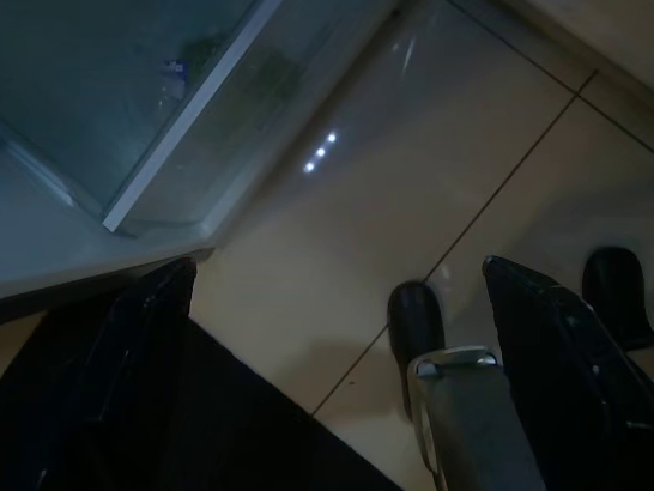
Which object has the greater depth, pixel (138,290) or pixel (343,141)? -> Pixel (343,141)
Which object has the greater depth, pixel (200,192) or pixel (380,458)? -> Pixel (380,458)
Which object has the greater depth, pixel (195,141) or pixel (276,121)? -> Pixel (276,121)
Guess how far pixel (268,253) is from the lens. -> 64.8 cm
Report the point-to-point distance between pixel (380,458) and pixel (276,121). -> 45.8 cm
